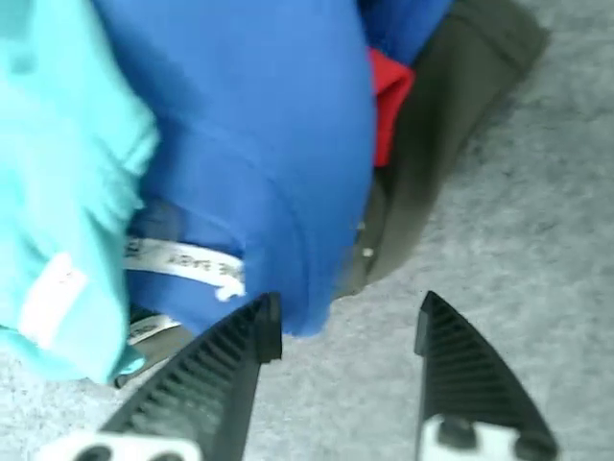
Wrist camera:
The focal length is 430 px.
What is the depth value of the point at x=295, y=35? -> 0.108 m
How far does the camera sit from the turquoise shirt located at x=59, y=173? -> 0.089 m
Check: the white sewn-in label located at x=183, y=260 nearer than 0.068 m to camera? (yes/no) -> no
